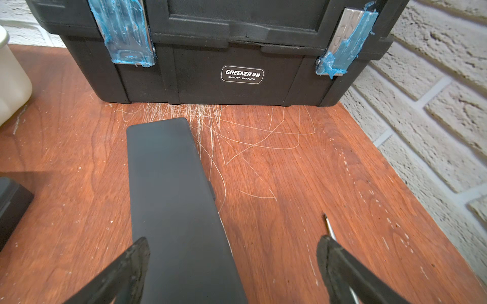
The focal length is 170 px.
* **offset from gripper axis to the black case at pixel x=271, y=36:** Right: 39 mm; up: 108 mm
* **fingertips to the black case at pixel x=271, y=36 along approach axis:** 161 mm
